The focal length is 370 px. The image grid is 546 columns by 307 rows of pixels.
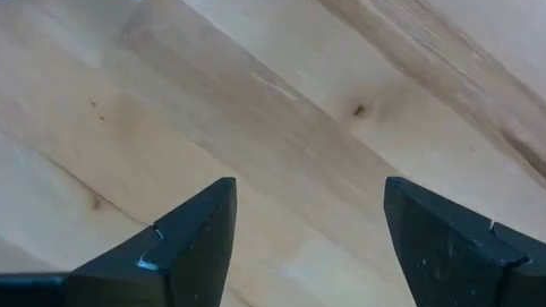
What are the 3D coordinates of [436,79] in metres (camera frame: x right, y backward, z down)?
(0.066, -0.145, -0.030)

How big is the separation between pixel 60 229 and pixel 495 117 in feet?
0.638

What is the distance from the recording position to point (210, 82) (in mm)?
148

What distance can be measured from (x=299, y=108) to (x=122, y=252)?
98mm

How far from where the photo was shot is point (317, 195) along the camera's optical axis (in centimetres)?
16.1

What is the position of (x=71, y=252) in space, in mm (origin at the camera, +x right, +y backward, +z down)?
(-92, -172, 45)

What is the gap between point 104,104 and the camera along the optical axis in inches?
5.97

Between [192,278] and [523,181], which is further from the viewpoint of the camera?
[523,181]

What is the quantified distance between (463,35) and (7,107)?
18.6 centimetres

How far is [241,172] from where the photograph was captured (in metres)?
0.159

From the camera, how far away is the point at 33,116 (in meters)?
0.154

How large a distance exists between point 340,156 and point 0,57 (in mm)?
143

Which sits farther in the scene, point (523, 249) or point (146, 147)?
point (146, 147)

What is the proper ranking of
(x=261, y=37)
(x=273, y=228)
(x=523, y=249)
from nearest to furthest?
(x=523, y=249), (x=261, y=37), (x=273, y=228)

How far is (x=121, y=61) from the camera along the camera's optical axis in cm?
14.6

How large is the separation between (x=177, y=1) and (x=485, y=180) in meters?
0.147

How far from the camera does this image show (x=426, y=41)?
0.460 feet

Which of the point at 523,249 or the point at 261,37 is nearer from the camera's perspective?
the point at 523,249

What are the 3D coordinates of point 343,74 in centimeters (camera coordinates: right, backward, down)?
(2.8, -14.5, -3.2)

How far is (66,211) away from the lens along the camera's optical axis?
166 millimetres

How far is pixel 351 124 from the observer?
0.151 m

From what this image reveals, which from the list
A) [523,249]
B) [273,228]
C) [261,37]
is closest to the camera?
[523,249]

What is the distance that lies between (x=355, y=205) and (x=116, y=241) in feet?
0.356
